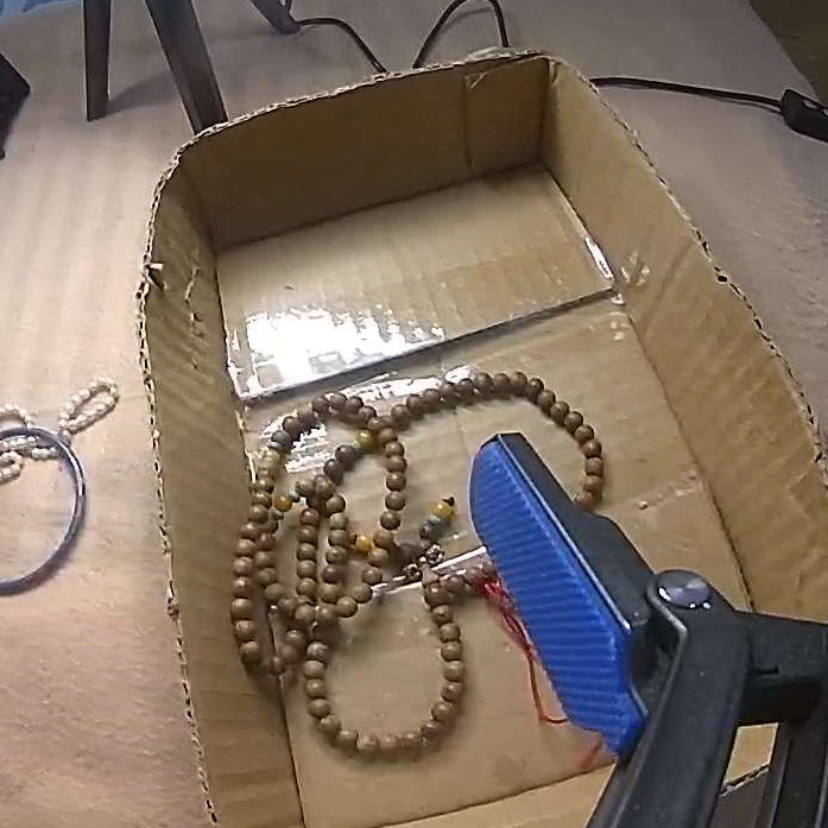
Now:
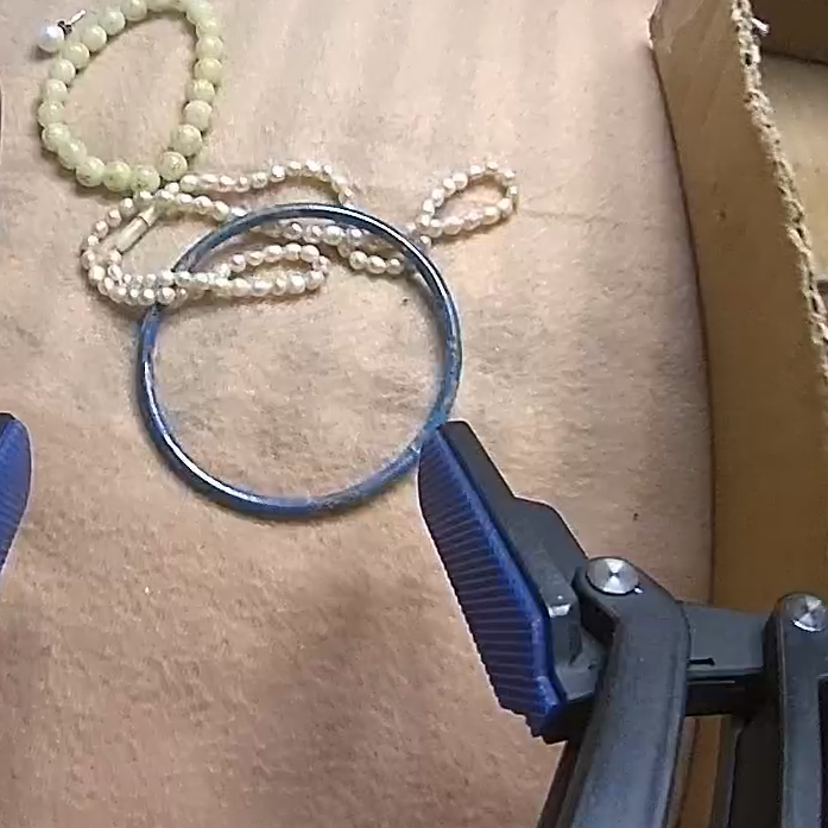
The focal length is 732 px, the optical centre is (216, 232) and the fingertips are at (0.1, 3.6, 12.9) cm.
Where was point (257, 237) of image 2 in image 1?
out of view
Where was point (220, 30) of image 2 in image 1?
out of view
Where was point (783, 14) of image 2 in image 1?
[289, 202]
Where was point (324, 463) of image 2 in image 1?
[27, 559]
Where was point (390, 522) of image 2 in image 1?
[58, 582]
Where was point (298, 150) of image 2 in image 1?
[4, 399]
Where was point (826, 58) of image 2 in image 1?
[355, 207]
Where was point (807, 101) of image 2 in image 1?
[327, 252]
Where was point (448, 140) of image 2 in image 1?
[81, 370]
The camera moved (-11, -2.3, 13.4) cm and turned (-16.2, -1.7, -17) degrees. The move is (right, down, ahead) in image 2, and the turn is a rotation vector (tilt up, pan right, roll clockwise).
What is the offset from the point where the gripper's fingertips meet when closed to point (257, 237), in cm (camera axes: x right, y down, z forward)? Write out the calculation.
Match in image 1: out of view, so can't triangulate
Depth ≈ 17.1 cm
Right of the camera = (x − centre x) × depth / focal length = (257 − 216) × 17.1 / 732 = 1.0 cm
Down from the camera = (y − centre y) × depth / focal length = (237 − 232) × 17.1 / 732 = 0.1 cm
Offset = (right, down, depth) − fingertips = (1.0, 0.1, 17.1) − (0.1, 3.6, 12.9) = (0.9, -3.5, 4.2) cm
Between the fingers? no
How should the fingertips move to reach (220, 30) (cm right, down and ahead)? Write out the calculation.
Match in image 1: out of view, so can't triangulate
Depth ≈ 20.0 cm
Right of the camera ≈ 0.1 cm
Down from the camera ≈ -5.7 cm
Offset = (right, down, depth) − fingertips = (0.1, -5.7, 20.0) − (0.1, 3.6, 12.9) = (0.0, -9.3, 7.1) cm
Between the fingers? no
